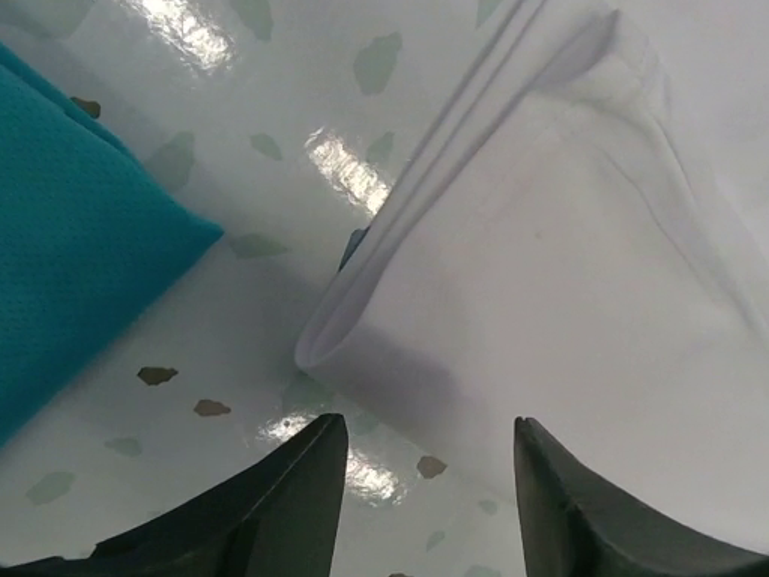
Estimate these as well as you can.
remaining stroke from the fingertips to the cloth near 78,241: 1.0 cm
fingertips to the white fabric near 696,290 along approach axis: 7.0 cm
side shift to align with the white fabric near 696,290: right: 9.4 cm
